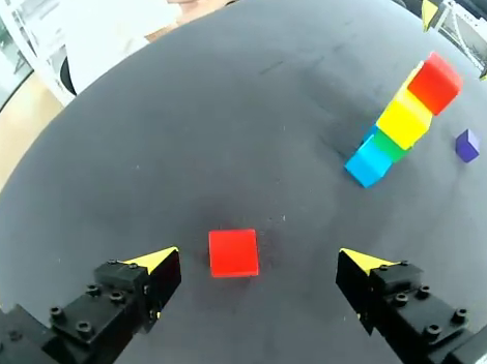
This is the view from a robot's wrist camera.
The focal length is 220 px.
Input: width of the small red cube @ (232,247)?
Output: 31 mm
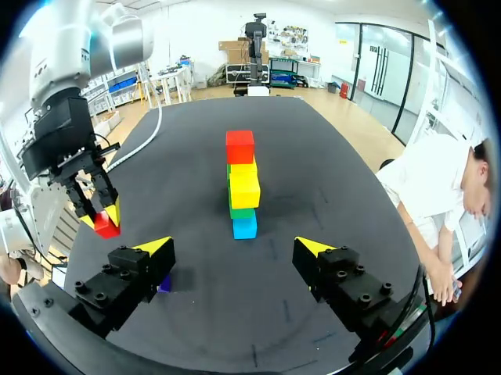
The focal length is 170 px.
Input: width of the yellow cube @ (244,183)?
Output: 30 mm
